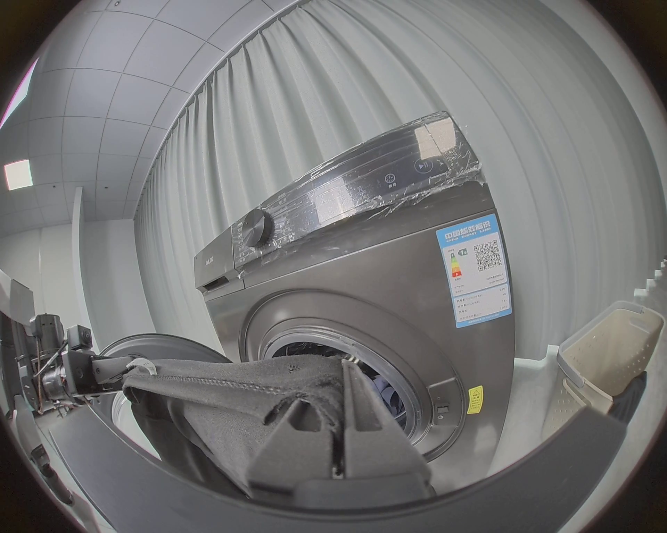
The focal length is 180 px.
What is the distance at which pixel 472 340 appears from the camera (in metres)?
0.170

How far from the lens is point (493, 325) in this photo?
0.157 m

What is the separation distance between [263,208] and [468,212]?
0.277 m

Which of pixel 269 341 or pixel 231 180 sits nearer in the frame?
pixel 269 341

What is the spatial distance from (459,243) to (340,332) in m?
0.193

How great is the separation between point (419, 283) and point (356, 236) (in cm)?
8.9

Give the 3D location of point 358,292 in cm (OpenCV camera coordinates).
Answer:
(3.0, 3.2, 22.2)

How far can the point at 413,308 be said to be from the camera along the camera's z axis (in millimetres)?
197

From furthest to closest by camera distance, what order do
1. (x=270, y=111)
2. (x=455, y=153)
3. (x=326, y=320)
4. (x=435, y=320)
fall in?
(x=270, y=111)
(x=326, y=320)
(x=435, y=320)
(x=455, y=153)

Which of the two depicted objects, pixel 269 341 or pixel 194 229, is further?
pixel 194 229

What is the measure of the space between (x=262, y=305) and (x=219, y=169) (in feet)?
4.150

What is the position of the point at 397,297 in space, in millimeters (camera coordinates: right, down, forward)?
(72, 36, 202)

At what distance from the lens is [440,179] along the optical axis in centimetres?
15.4

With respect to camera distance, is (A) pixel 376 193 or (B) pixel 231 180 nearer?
(A) pixel 376 193

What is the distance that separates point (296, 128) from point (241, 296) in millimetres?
901

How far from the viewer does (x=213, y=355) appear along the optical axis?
0.326m

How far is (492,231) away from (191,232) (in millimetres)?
1822

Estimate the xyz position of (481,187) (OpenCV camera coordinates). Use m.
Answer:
(0.150, -0.080, 0.145)

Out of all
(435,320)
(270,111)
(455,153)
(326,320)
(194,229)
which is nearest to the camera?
(455,153)

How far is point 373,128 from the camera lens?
65.7 centimetres

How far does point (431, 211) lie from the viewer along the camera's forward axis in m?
0.171

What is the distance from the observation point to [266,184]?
0.897 meters

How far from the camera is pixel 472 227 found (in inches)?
6.14
